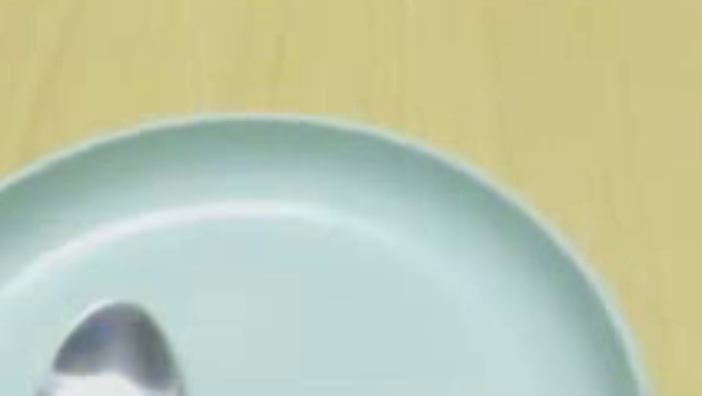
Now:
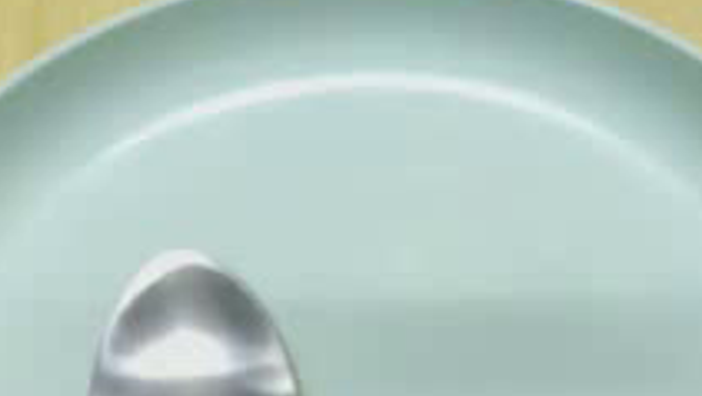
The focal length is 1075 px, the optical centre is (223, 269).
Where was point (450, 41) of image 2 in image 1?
[343, 182]
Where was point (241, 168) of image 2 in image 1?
[171, 269]
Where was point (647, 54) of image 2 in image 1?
[495, 205]
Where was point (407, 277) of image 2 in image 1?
[272, 371]
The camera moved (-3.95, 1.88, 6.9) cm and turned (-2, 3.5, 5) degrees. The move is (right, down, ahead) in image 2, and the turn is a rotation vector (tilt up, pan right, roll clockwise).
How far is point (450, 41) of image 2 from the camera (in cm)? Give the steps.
In image 1: (343, 182)
Lens distortion: too large to triangulate
Depth ≈ 23.8 cm
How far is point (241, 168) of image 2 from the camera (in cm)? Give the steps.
In image 1: (171, 269)
Lens distortion: too large to triangulate
Depth ≈ 23.5 cm
